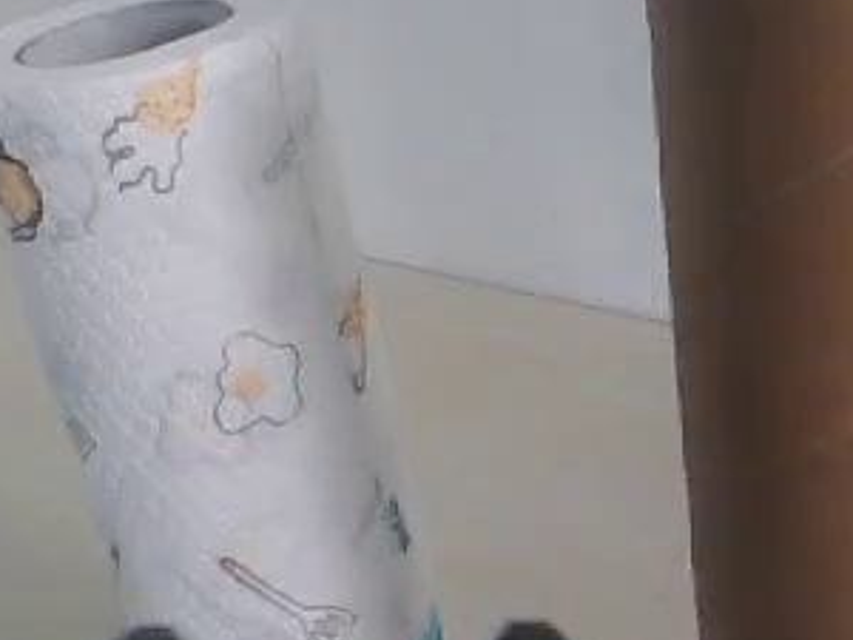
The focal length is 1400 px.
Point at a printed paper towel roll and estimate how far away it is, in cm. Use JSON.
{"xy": [146, 123], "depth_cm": 28.8}
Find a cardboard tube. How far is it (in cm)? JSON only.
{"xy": [837, 81], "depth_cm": 19.1}
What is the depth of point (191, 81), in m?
0.289
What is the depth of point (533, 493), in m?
0.554
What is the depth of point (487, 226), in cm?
71.2
